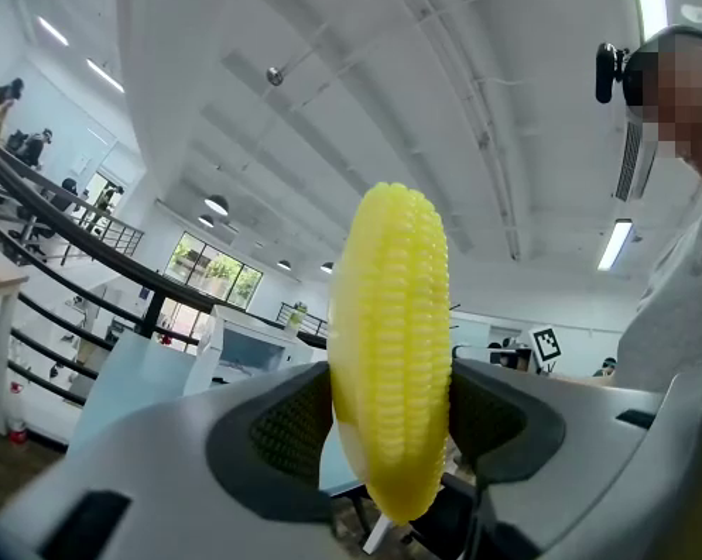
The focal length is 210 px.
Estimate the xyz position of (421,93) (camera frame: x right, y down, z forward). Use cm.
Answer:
(71.0, -203.8, 174.3)

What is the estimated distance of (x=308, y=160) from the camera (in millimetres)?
3705

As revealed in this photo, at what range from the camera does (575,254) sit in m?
2.681

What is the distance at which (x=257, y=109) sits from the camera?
2770 mm

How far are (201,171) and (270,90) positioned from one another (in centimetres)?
339.3

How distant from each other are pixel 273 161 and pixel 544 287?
6.224 m

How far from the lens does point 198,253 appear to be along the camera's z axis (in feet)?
19.987

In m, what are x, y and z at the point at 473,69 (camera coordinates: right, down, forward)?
(0.995, -1.811, 1.133)

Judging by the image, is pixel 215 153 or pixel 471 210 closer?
pixel 471 210

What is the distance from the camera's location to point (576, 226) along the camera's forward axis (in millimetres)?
2161

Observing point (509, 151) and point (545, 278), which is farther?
point (545, 278)

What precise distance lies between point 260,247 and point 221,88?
4.677m

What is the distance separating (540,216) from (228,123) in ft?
18.830

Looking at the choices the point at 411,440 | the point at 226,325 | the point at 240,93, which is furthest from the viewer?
the point at 240,93

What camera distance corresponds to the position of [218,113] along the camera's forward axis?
10.006 feet

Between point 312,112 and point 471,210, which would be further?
point 471,210

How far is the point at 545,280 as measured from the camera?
10.859ft

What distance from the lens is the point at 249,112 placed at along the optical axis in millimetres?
2864

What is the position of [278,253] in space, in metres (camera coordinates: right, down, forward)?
(-2.354, -0.846, 6.860)

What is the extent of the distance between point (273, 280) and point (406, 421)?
724.1 cm

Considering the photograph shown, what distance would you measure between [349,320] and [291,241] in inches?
275.85

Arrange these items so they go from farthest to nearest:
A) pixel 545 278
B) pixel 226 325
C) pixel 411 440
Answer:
pixel 545 278
pixel 226 325
pixel 411 440

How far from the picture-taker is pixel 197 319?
205.06 inches
